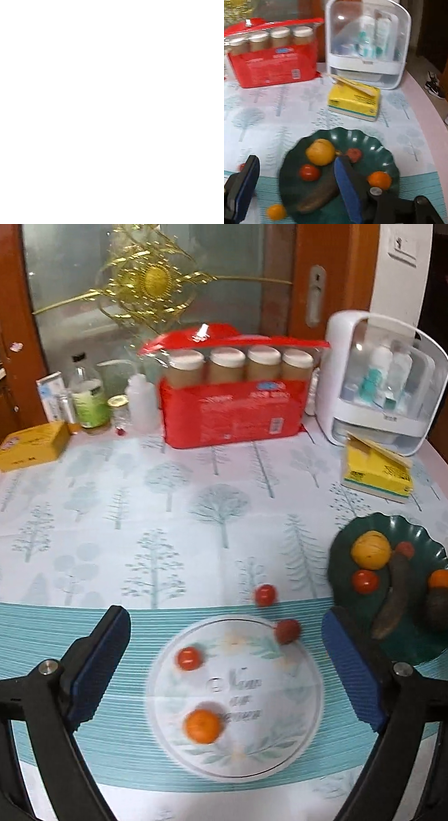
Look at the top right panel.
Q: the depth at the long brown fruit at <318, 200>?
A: 24.8 centimetres
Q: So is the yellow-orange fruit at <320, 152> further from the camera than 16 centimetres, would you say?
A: yes
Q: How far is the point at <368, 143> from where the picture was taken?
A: 36.3 centimetres
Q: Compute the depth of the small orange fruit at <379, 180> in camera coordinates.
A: 27.4 centimetres
